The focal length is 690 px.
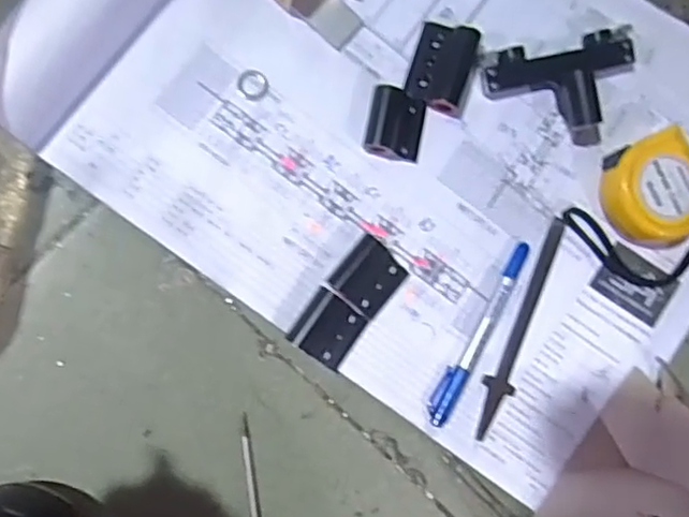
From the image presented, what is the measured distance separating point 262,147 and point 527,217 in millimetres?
179

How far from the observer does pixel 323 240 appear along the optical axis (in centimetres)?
43.5

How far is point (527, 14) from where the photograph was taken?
46.0 cm

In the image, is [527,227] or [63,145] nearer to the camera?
[63,145]

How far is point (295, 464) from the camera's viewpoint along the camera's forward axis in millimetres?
434

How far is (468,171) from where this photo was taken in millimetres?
452

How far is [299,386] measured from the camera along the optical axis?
0.436m

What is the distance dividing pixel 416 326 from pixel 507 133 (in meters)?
0.142

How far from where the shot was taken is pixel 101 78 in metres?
0.406

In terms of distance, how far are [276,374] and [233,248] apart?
0.276ft

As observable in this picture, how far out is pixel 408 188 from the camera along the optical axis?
44.6 cm

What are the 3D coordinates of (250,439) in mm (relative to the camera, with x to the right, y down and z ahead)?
(-58, 112, 427)

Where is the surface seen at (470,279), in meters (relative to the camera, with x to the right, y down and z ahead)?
(0.082, 0.014, 0.448)

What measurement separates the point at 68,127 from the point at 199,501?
0.778 ft

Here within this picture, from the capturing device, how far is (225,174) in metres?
0.425

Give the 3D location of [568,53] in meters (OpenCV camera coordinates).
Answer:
(0.149, -0.137, 0.459)

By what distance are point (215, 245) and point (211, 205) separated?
24mm

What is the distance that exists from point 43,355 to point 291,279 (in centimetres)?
15.5

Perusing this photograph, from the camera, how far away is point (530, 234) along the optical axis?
17.92 inches

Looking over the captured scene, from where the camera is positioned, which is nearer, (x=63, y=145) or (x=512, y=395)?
(x=63, y=145)

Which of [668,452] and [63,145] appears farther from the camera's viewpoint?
[668,452]
